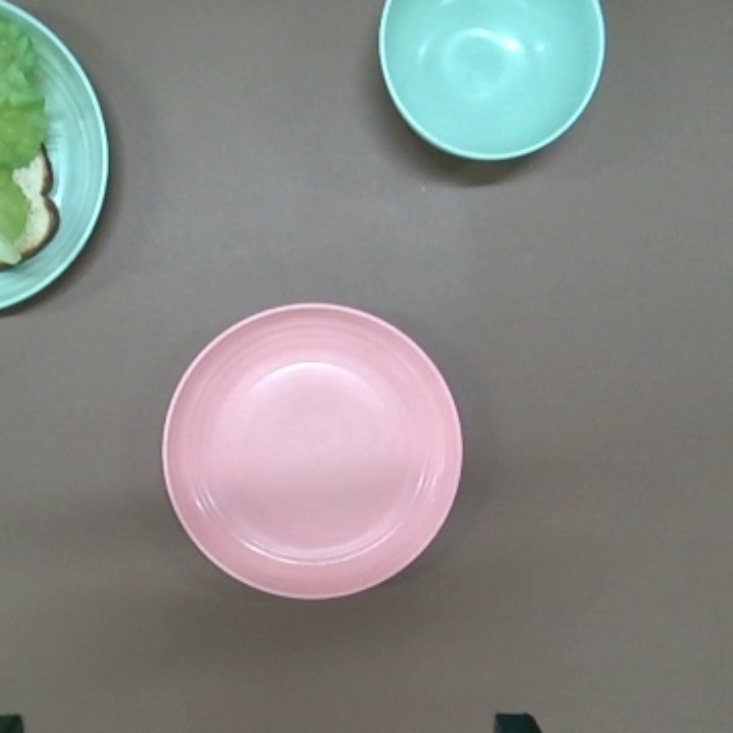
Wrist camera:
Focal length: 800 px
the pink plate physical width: 19.7 cm
